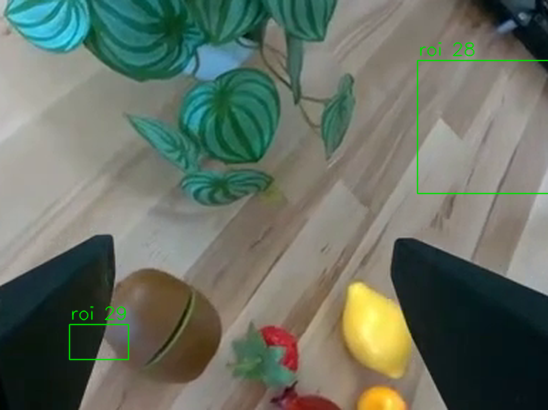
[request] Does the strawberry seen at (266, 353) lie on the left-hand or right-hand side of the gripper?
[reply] right
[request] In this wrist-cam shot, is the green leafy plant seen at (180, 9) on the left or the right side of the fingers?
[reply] left
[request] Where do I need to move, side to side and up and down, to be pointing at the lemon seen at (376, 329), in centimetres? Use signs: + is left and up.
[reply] [-9.7, -13.4]
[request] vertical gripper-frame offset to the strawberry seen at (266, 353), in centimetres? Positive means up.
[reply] -12.9
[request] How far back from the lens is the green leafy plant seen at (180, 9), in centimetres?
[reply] 23.3
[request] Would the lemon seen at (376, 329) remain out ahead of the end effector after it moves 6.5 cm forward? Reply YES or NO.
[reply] YES.
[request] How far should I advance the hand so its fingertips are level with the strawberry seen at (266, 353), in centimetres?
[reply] 12.2
